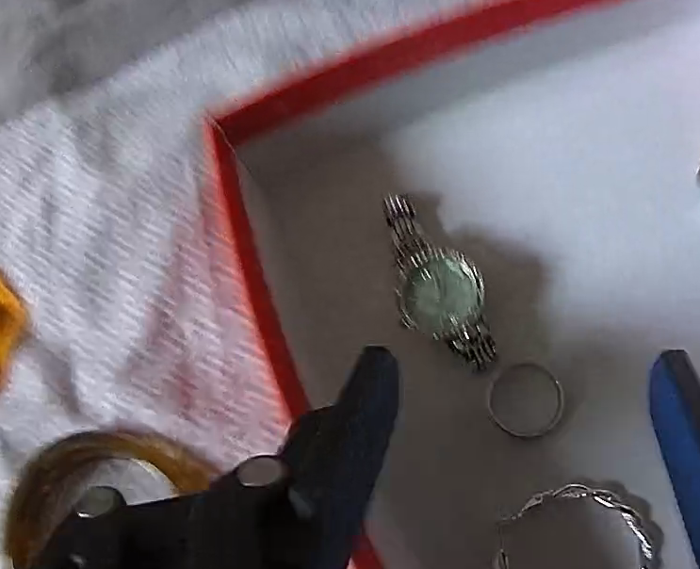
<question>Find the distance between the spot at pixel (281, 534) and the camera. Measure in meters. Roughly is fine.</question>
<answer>0.08 meters</answer>
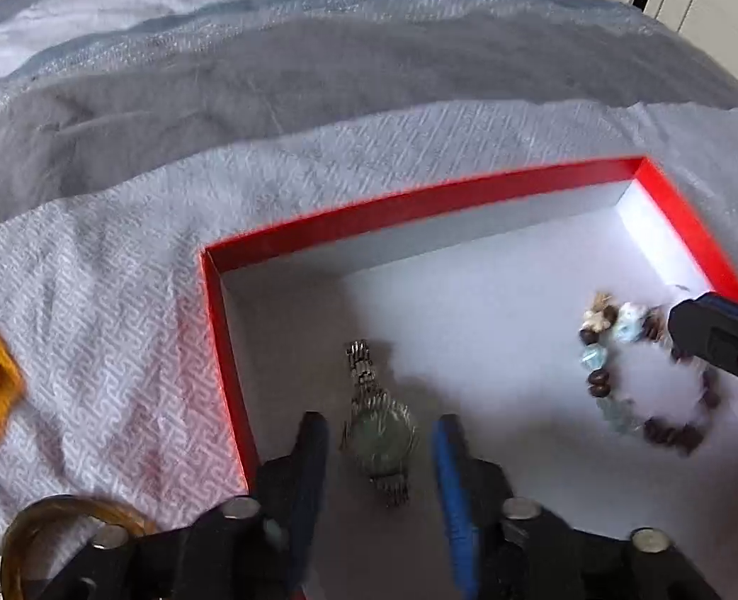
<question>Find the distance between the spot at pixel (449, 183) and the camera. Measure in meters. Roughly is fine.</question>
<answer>0.15 meters</answer>
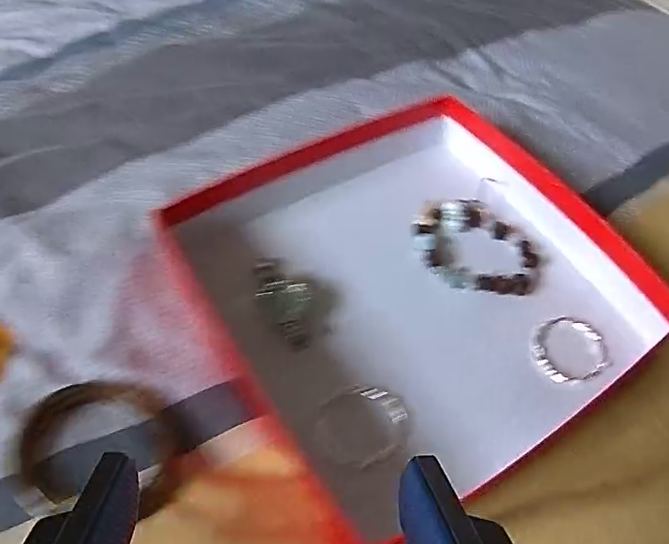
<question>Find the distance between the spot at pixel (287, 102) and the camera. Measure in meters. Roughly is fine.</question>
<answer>0.41 meters</answer>
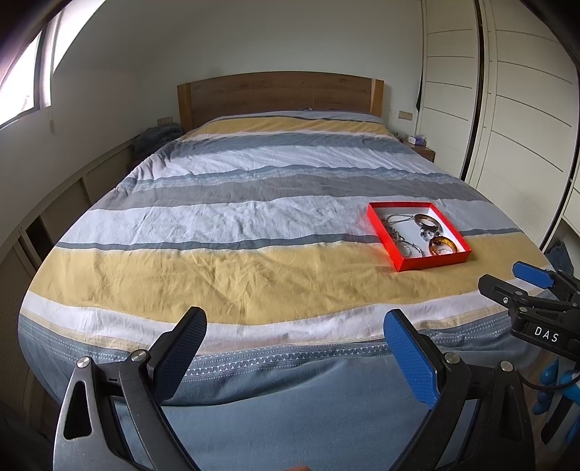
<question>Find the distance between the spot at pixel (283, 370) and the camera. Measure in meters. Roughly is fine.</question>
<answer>0.23 meters</answer>
